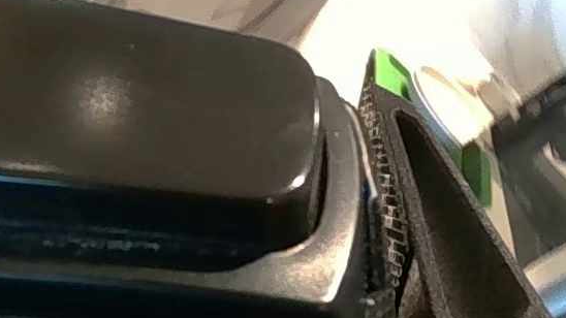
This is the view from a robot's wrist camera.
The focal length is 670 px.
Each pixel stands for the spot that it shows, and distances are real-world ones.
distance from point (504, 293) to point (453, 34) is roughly 1.3 meters
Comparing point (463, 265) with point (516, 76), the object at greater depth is point (516, 76).
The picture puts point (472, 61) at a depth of 1.3 meters.
